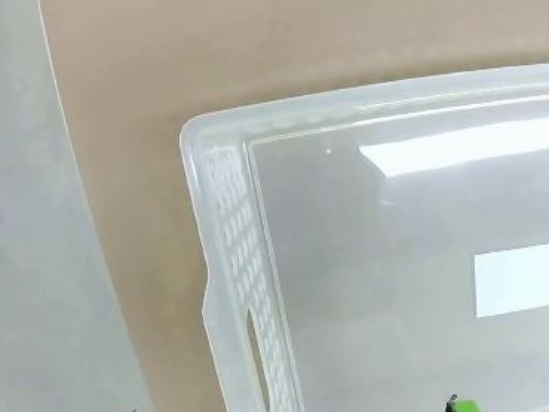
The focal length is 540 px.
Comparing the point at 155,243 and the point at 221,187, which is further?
the point at 155,243

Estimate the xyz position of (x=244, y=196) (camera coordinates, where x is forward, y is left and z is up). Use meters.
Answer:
(0.246, 0.014, 0.005)

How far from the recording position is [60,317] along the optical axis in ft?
3.912

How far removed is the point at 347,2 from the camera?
248mm

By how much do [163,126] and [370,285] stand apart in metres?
0.130

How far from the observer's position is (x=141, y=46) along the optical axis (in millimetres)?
247

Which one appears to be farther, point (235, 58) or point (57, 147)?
point (57, 147)

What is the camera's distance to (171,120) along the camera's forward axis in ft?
0.834

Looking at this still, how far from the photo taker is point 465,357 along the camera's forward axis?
27.8 centimetres

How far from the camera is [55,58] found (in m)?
0.248

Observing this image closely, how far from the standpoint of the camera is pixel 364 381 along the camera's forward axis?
28.0cm

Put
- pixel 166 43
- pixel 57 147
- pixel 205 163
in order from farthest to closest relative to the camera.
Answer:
1. pixel 57 147
2. pixel 166 43
3. pixel 205 163

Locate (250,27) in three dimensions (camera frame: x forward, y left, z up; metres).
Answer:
(0.247, 0.011, 0.085)

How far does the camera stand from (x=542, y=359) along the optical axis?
27.9 centimetres

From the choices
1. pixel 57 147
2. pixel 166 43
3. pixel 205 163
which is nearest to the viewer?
pixel 205 163

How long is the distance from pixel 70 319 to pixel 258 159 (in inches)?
42.88

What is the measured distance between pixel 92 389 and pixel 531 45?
1.252m

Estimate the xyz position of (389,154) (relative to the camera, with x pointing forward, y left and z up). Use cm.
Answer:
(25.7, -5.6, 2.5)

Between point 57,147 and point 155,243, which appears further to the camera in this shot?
point 57,147

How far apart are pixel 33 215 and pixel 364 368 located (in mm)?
1060

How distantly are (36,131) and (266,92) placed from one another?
102.1 centimetres

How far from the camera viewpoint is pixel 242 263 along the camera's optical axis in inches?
8.62

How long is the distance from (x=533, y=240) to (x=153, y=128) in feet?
0.672
